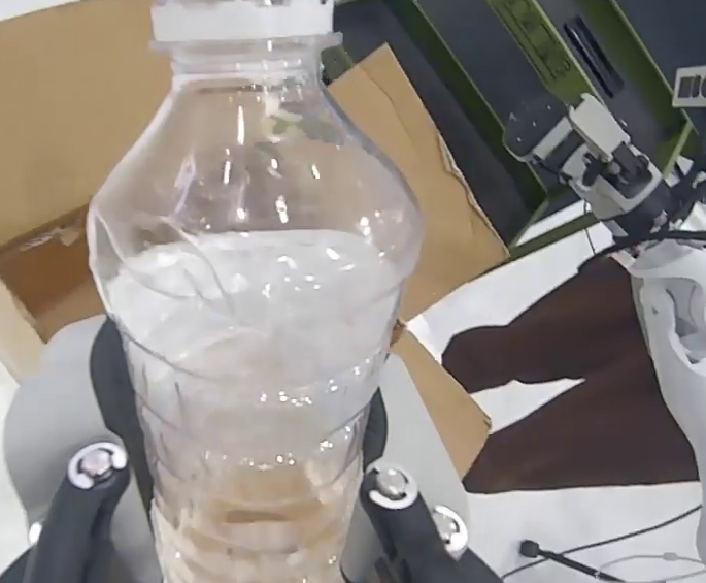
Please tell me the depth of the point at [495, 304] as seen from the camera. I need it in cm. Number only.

192

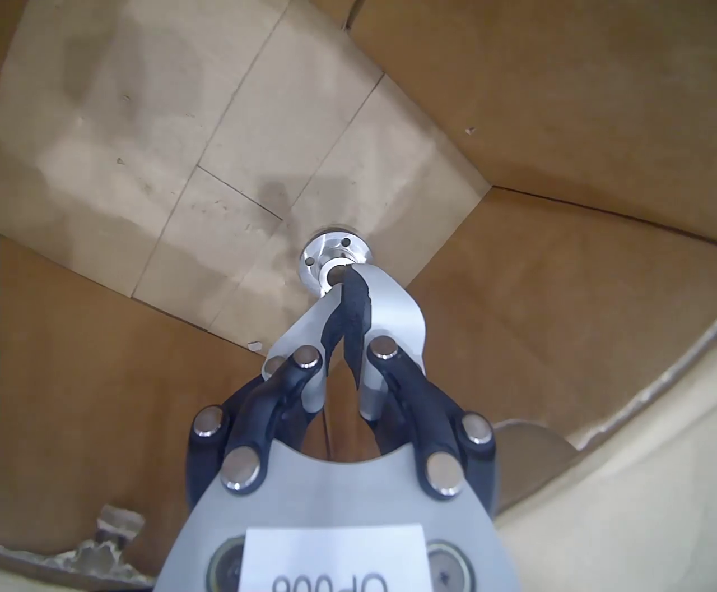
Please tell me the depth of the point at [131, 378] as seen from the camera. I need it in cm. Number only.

16

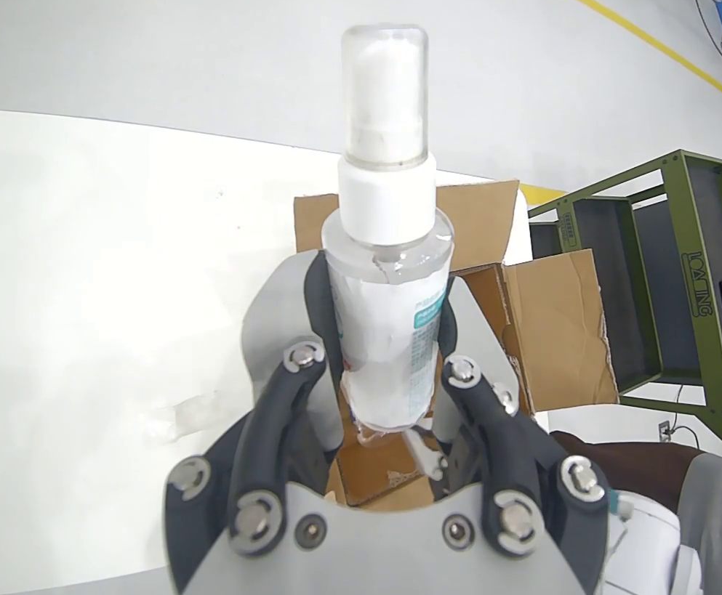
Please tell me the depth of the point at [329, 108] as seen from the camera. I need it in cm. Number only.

129

